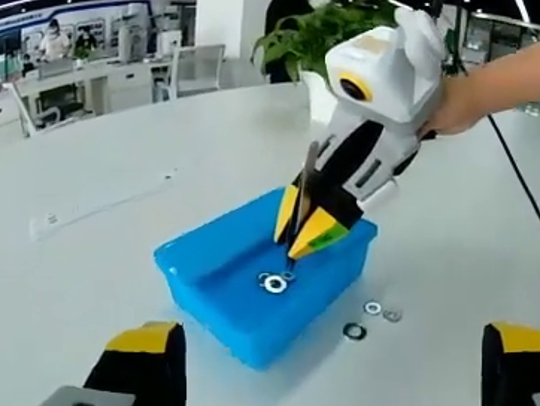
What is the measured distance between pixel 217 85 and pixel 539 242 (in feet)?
8.443

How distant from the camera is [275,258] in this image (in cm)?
31.8

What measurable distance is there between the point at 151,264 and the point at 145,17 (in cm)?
626.6

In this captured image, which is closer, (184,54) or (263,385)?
(263,385)

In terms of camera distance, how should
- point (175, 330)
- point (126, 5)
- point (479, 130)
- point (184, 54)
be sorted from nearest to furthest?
point (175, 330), point (479, 130), point (184, 54), point (126, 5)

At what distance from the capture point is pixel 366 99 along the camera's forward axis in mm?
200

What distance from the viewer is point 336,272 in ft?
0.804

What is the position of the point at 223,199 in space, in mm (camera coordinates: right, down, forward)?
(-65, -5, 430)

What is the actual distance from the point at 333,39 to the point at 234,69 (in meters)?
2.696

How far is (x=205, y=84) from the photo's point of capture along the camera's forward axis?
250.8 cm

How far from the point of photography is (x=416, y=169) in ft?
1.707

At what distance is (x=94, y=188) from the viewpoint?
0.454 metres

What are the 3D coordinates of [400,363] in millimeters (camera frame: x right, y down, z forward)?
(93, 124, 202)

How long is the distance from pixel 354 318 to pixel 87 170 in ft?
1.699

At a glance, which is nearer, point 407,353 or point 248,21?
point 407,353

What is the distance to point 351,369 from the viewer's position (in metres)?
0.204

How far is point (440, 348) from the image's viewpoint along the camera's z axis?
208mm

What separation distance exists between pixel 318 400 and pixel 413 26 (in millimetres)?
256

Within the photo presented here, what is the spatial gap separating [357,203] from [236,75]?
3152mm

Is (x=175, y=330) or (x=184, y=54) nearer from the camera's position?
(x=175, y=330)

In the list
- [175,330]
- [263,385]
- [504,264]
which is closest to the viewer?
[175,330]

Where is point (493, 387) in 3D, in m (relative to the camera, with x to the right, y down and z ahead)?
(0.062, 0.057, 0.064)

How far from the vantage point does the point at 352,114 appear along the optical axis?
24.8 centimetres
